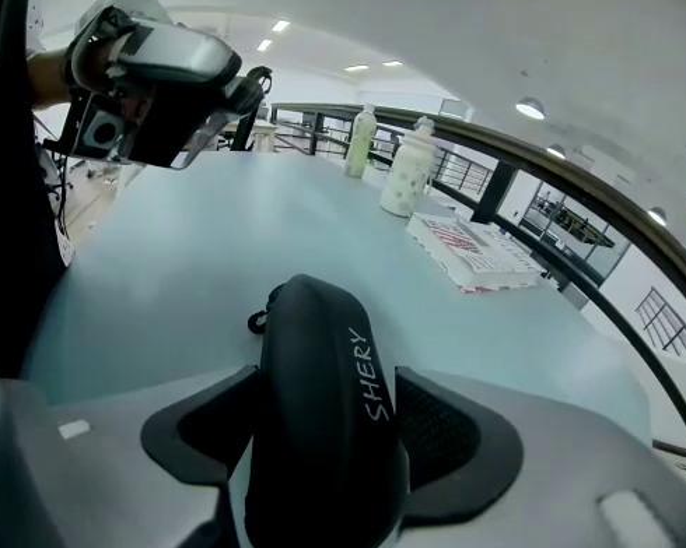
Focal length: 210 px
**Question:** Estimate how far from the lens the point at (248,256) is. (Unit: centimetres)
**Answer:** Estimated at 23.6 centimetres.

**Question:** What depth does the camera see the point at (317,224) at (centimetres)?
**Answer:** The camera is 33.5 centimetres from the point at (317,224).

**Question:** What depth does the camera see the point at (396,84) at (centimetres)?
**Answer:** That's 470.5 centimetres.

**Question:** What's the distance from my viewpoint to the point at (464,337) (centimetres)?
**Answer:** Maybe 21.4 centimetres.

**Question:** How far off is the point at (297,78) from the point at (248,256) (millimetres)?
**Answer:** I'd say 7007 millimetres.

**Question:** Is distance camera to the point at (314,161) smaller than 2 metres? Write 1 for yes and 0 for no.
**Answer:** 1

